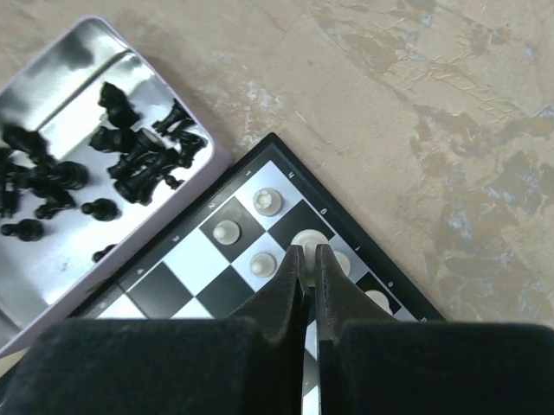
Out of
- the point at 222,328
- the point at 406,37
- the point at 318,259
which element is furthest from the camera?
the point at 406,37

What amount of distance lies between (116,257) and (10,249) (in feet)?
0.329

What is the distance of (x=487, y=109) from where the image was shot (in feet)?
0.816

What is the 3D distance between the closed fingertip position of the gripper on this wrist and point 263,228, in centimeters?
9.8

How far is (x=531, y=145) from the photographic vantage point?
0.801ft

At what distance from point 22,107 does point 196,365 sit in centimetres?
28.1

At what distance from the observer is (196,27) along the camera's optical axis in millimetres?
274

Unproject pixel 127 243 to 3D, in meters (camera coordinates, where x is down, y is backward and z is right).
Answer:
(0.021, -0.227, -0.086)

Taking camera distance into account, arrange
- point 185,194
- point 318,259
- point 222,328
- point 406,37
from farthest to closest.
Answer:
point 406,37 → point 185,194 → point 318,259 → point 222,328

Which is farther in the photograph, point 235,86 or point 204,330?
point 235,86

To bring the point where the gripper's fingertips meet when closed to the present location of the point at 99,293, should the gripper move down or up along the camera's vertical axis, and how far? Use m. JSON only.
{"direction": "down", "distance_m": 0.039}

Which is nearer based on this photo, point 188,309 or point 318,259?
point 318,259

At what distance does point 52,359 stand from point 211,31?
277 millimetres

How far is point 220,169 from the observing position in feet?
0.792

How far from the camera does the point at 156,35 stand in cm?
27.7

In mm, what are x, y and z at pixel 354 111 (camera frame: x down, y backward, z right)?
(-66, -259, 54)

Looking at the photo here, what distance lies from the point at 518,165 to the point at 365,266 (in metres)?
0.130

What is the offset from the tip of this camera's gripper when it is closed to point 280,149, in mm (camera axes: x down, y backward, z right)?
(-56, -98, -11)

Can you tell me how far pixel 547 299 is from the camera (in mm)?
238

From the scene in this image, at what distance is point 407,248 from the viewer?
0.250 m

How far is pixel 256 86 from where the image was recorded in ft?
0.875

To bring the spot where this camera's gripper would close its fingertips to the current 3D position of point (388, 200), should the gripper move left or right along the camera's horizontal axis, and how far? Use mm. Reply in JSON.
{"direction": "right", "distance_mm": 63}

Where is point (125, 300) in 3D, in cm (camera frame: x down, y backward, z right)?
(6.0, -25.2, -9.7)

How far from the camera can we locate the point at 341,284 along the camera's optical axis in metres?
0.099

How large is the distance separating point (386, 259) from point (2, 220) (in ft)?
0.869

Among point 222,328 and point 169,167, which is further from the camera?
point 169,167

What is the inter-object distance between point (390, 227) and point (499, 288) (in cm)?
8.5
